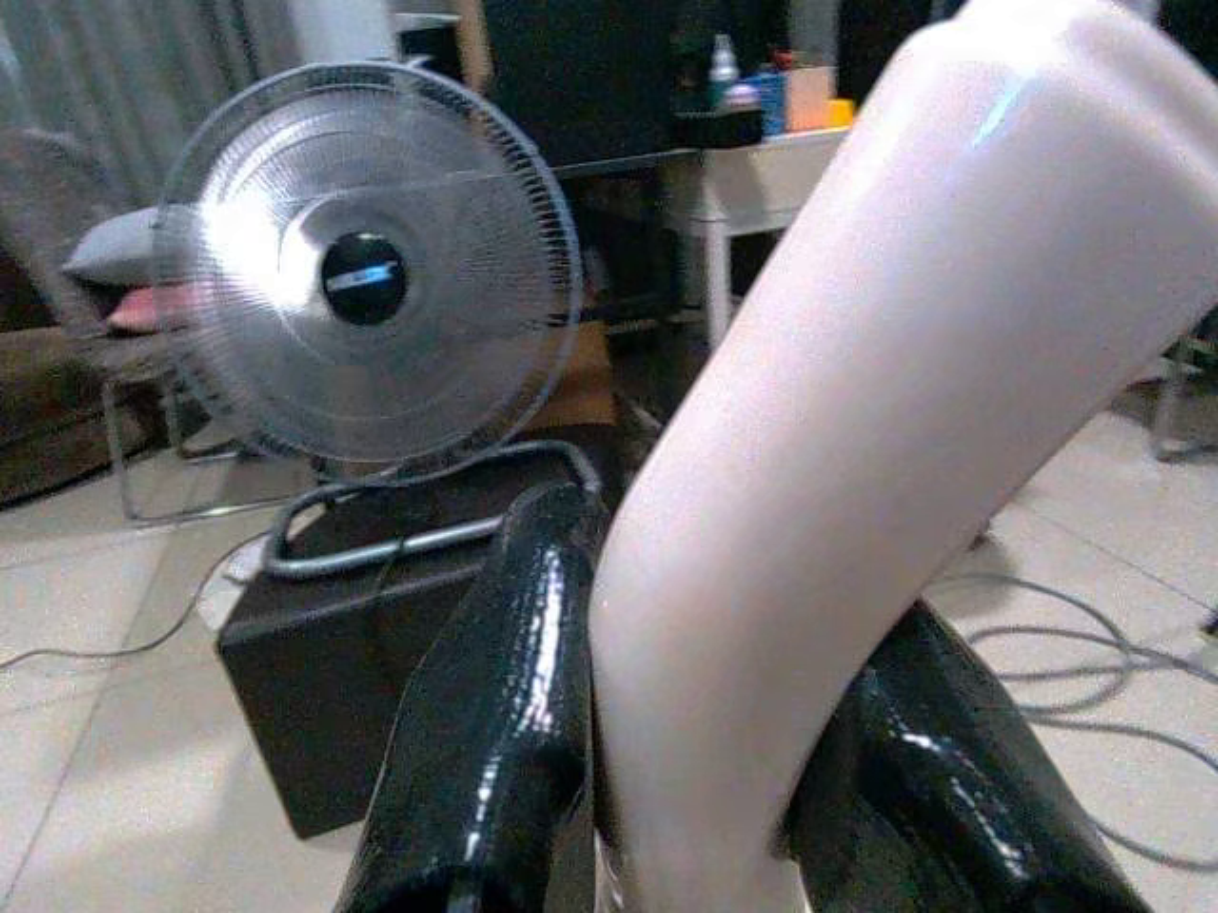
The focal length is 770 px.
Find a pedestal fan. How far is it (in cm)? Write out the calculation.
Location: (364, 265)
Endpoints: (319, 67), (431, 547)
Size in pixels = √((431 − 319)² + (547 − 67)²) = 493 px
True size ≈ 49.9 cm
Distance from the camera = focal length × true size / size in pixels = 770 × 49.9 / 493 = 77.9 cm
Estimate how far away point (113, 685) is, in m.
1.085
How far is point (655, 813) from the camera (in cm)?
6.6
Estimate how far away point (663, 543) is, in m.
0.062
